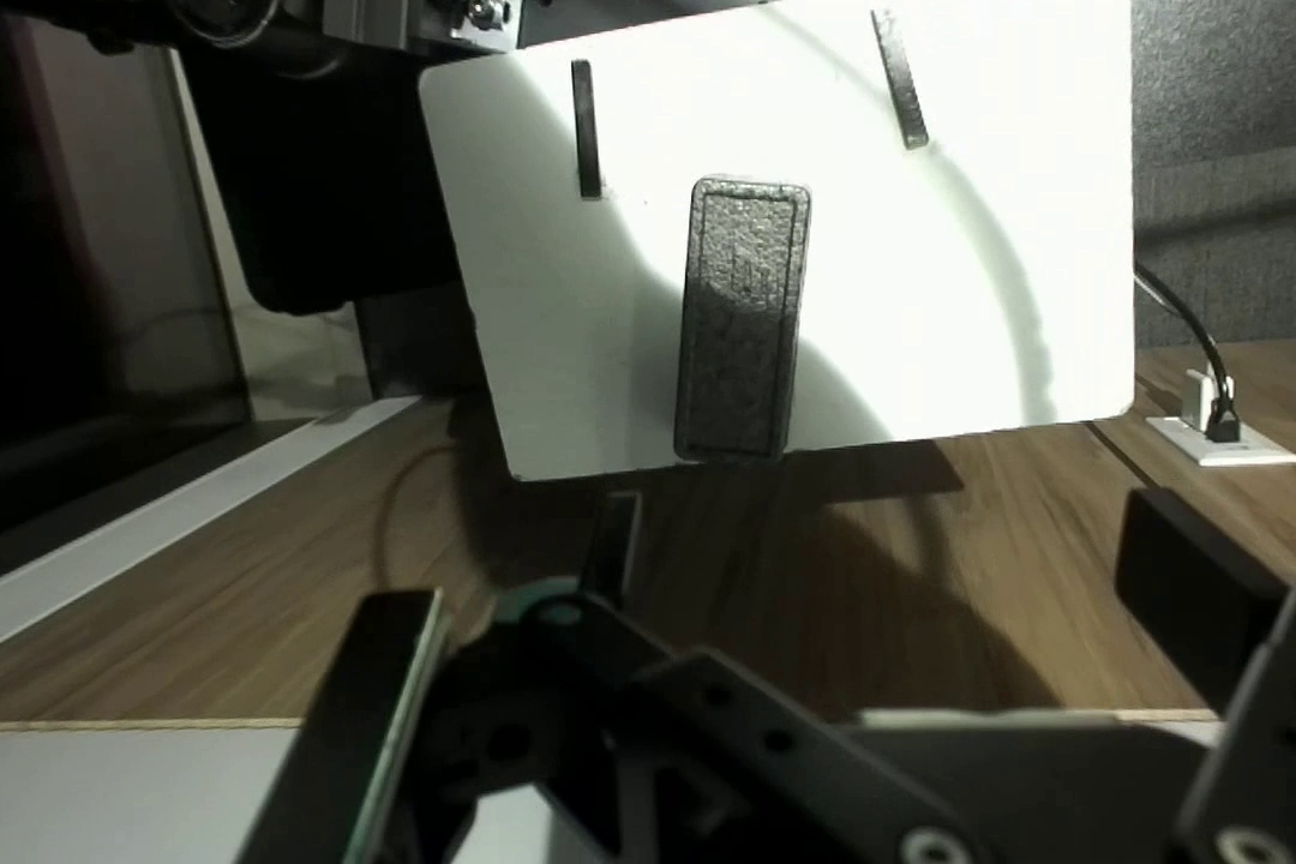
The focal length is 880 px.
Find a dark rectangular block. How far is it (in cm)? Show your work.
Pixel: (742, 319)
Opposite edges: (729, 460), (752, 181)
Span in the image = √((752 − 729)² + (460 − 181)²) = 280 px
Actual span ≈ 12.2 cm
Distance from the camera = focal length × actual span ÷ span in the image = 880 × 12.2 ÷ 280 = 38.3 cm
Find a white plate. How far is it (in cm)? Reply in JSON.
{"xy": [957, 313], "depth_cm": 39.1}
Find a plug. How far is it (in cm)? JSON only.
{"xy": [1224, 423], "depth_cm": 87.2}
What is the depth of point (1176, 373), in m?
1.154
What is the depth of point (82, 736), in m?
0.534
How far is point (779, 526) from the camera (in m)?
0.760
